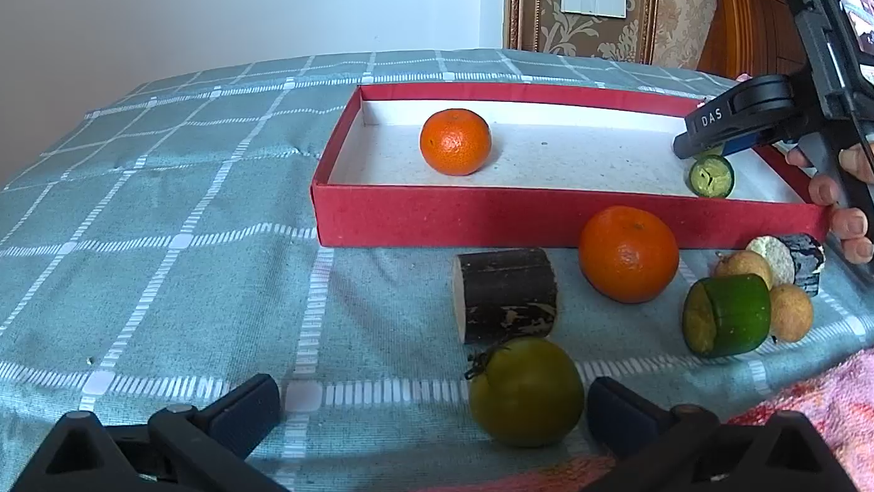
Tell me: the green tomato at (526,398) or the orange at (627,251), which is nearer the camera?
The green tomato
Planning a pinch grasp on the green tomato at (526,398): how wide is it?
0.032 m
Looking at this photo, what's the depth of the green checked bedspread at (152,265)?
0.216 m
